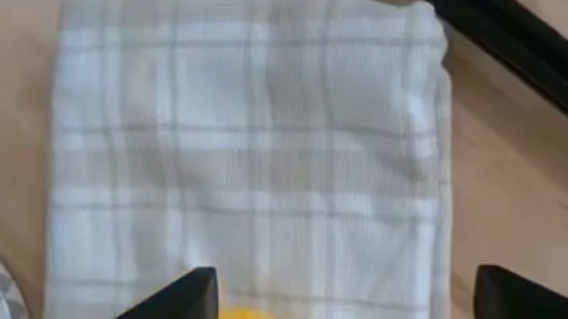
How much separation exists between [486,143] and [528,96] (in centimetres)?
2.7

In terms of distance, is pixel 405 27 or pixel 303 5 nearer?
pixel 405 27

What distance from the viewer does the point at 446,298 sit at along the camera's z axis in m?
0.24

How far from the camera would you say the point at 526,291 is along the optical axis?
0.09 meters

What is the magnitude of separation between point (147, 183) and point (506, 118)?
17.1 centimetres

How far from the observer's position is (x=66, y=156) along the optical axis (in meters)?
0.28

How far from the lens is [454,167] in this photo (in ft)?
0.82

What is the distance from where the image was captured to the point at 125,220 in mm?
270

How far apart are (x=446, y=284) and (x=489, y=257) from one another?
0.03m

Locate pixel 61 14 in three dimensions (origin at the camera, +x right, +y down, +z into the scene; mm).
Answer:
(-110, -71, 278)

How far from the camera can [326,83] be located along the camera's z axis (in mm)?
236

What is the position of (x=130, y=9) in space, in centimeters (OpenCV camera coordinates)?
(-7.2, -7.1, 26.5)

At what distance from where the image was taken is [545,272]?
23.8 cm

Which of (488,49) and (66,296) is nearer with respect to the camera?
(488,49)

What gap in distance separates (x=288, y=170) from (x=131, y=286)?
0.10 meters

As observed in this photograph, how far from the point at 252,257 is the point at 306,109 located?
7.2 cm

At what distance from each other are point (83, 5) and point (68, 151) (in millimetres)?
72

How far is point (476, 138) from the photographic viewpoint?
247 mm

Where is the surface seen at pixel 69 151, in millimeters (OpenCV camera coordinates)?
(-106, -3, 276)

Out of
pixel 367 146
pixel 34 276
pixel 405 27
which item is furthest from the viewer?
pixel 34 276

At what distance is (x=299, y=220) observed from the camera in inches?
9.66

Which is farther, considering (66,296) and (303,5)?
(66,296)

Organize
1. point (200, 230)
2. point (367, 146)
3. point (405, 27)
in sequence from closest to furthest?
point (405, 27) → point (367, 146) → point (200, 230)
